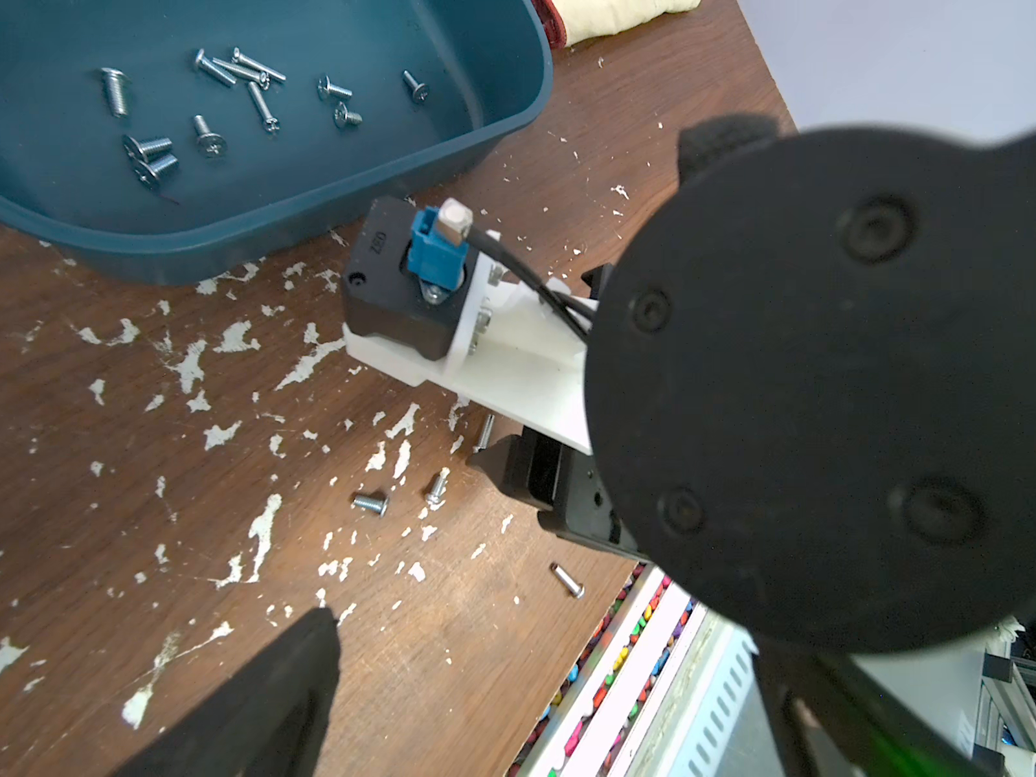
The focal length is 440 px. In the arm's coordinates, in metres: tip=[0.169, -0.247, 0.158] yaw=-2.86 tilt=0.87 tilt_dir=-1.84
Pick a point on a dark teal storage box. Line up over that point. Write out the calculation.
Dark teal storage box: pixel (33, 114)
Spot straight below the gripper: (386, 557)
Offset right in the image ≈ -0.151 m
Offset up in the image ≈ 0.163 m
Image right, in the arm's axes = (cos(yaw), sin(yaw)) = (cos(-2.86), sin(-2.86)) = (-0.961, -0.278)
Image up, in the arm's axes = (-sin(yaw), cos(yaw)) = (0.278, -0.961)
Move = offset right × image right + offset up × image up = -0.151 × (-0.961, -0.278) + 0.163 × (0.278, -0.961) = (0.190, -0.115) m
Target = tip + move = (0.169, -0.247) + (0.190, -0.115) = (0.359, -0.362) m
Length of the move = √(0.190² + (-0.115)²) = 0.222 m
Already lined up (within 0.02 m)? 0.222 ≥ 0.02, so no
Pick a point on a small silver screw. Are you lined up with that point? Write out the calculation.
Small silver screw: pixel (116, 79)
Spot straight below the gripper: (386, 557)
Offset right in the image ≈ -0.130 m
Offset up in the image ≈ 0.188 m
Image right, in the arm's axes = (cos(yaw), sin(yaw)) = (cos(-2.86), sin(-2.86)) = (-0.961, -0.278)
Image up, in the arm's axes = (-sin(yaw), cos(yaw)) = (0.278, -0.961)
Move = offset right × image right + offset up × image up = -0.130 × (-0.961, -0.278) + 0.188 × (0.278, -0.961) = (0.177, -0.145) m
Target = tip + move = (0.169, -0.247) + (0.177, -0.145) = (0.346, -0.392) m
Length of the move = √(0.177² + (-0.145)²) = 0.229 m
Lined up (within 0.02 m)? 0.229 ≥ 0.02, so no
